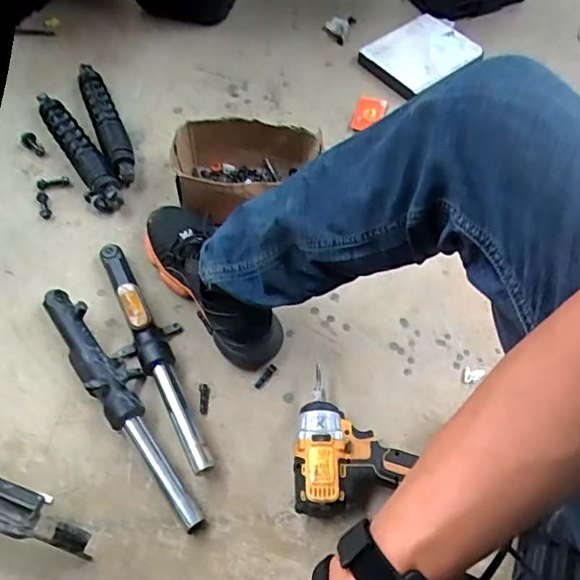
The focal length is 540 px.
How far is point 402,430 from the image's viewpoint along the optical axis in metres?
0.683

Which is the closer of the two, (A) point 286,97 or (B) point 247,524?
(B) point 247,524

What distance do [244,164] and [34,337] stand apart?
1.388 ft

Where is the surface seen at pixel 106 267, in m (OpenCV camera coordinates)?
(-0.263, -0.032, 0.775)

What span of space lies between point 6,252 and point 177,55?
1.676 ft

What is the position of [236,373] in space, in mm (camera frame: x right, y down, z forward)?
(-71, 111, 719)

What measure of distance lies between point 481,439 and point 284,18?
107.2 centimetres

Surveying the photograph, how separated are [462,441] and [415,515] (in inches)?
1.86

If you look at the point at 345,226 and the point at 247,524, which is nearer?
the point at 345,226

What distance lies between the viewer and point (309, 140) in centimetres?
85.3

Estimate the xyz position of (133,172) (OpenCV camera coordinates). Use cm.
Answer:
(-25.2, -18.9, 87.4)

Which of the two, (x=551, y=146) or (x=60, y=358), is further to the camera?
(x=60, y=358)

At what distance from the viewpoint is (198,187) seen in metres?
0.763

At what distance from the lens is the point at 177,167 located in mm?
819

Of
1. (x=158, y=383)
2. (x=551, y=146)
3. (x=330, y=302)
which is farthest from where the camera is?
(x=330, y=302)

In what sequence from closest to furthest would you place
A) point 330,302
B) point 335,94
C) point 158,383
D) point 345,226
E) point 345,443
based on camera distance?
point 345,226, point 345,443, point 158,383, point 330,302, point 335,94

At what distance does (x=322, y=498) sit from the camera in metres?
0.584

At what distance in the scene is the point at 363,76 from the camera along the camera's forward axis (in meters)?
1.044

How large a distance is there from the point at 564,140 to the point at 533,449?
21.2cm

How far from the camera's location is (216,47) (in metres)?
1.067

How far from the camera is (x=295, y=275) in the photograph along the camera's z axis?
1.955 feet

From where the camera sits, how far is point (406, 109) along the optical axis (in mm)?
468

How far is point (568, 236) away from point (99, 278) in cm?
62.6
